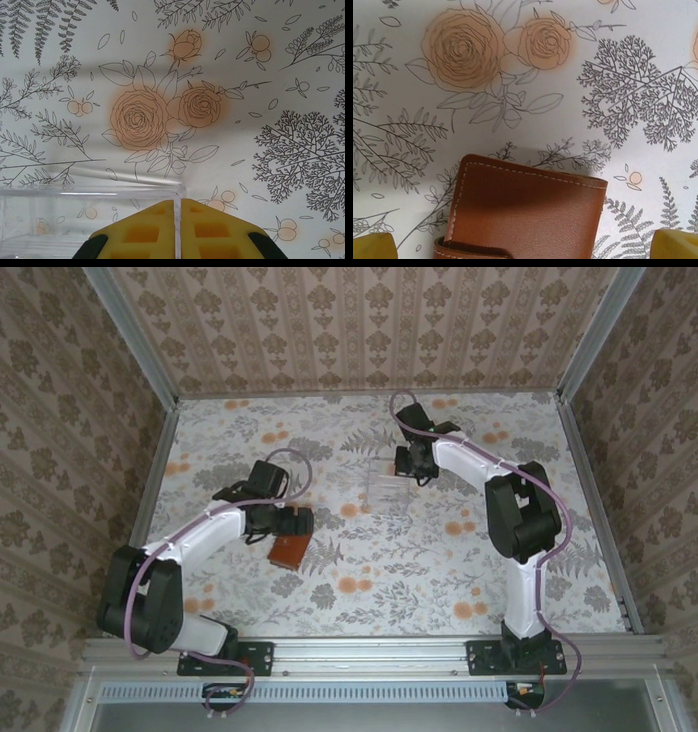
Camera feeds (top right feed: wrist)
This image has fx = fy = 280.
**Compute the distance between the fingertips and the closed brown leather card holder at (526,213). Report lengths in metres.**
0.035 metres

